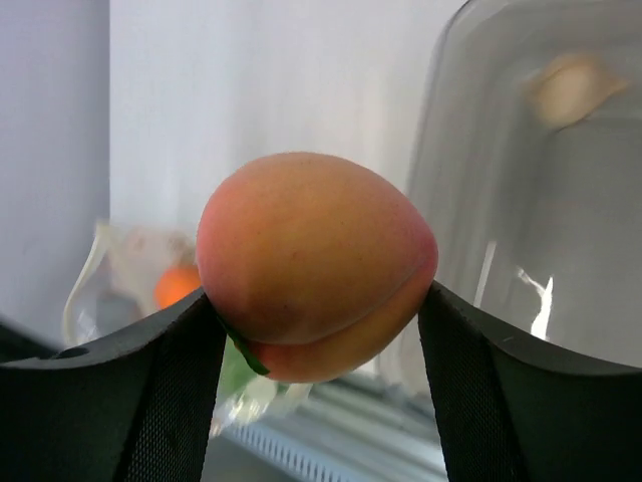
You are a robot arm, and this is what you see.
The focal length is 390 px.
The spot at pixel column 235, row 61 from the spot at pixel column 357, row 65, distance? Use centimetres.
20.5 cm

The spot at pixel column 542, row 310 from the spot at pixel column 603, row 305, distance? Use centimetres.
4.1 cm

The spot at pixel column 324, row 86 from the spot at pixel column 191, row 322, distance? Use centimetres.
38.1 cm

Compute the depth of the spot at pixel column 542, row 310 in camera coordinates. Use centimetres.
31.3 cm

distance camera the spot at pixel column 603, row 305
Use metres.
0.288 m

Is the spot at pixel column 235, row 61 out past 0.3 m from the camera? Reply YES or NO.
YES

